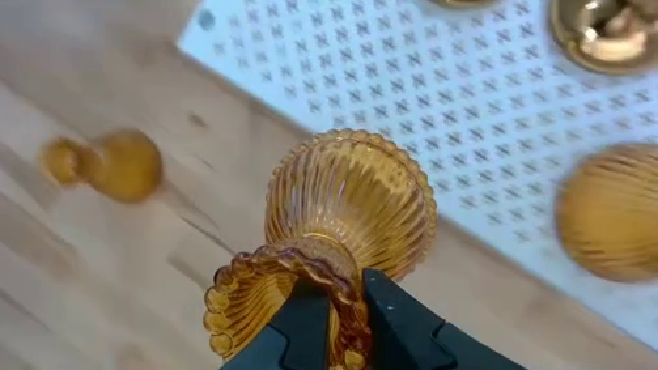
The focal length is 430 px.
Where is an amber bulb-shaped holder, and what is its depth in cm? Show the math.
Position in the image: (117, 164)
Opposite edges: (42, 166), (161, 166)
Size in pixels = 161 - 42 = 119 px
Actual size: about 9.8 cm
Distance = focal length * actual size / size in pixels = 430 * 9.8 / 119 = 35.4 cm
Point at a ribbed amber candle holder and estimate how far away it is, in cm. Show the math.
Position in the image: (645, 198)
Opposite edges: (643, 144), (643, 280)
Size in pixels = 280 - 144 = 136 px
Actual size: about 6.7 cm
Distance = focal length * actual size / size in pixels = 430 * 6.7 / 136 = 21.2 cm
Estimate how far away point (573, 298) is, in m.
0.219
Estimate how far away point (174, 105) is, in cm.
39.6
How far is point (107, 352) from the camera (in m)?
0.426
